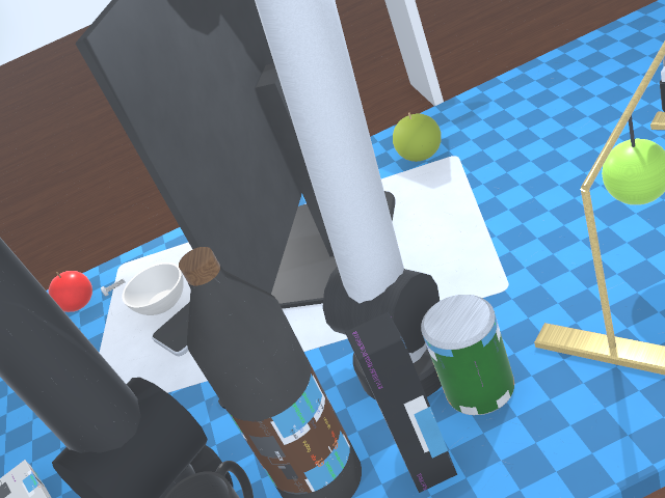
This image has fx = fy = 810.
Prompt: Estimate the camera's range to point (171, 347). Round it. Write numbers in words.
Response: forty-two inches

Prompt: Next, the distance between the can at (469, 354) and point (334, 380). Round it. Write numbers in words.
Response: nine inches

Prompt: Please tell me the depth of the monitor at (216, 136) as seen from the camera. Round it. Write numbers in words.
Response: thirty-three inches

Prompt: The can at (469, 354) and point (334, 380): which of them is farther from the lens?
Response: point (334, 380)

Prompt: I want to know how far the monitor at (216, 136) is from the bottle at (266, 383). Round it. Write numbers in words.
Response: eleven inches

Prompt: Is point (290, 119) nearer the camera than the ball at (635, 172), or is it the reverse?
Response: the ball at (635, 172)

